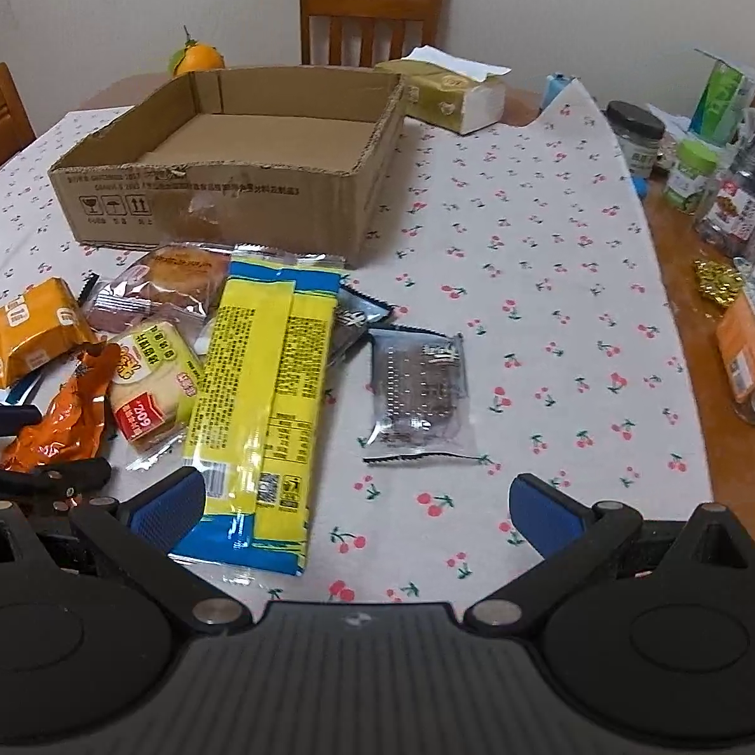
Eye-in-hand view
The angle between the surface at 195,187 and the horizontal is 89 deg.
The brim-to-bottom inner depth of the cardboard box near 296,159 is 67 mm.
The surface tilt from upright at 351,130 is 88 deg.
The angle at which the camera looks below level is 54 deg.
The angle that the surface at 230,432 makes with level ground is 12 deg.
